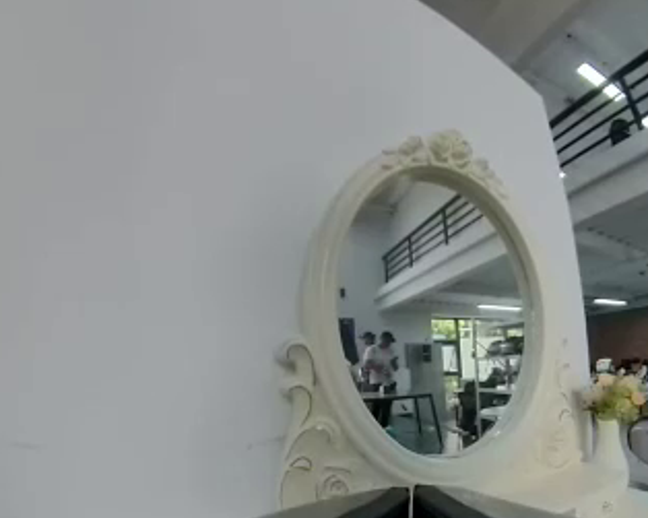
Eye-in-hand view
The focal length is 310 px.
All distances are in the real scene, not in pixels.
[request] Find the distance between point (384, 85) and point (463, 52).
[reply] Point (384, 85) and point (463, 52) sit about 38.7 cm from each other.
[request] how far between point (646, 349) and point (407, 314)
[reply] A string stretched from point (646, 349) to point (407, 314) would measure 693.0 cm.
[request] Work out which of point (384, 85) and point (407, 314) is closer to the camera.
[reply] Comparing how far point (384, 85) and point (407, 314) are from the camera, the nearer is point (407, 314).
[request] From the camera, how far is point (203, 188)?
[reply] Measured from the camera, point (203, 188) is 53.9 cm away.
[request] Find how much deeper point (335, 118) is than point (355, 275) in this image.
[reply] Relative to the camera, point (335, 118) is deeper than point (355, 275) by 10.3 cm.
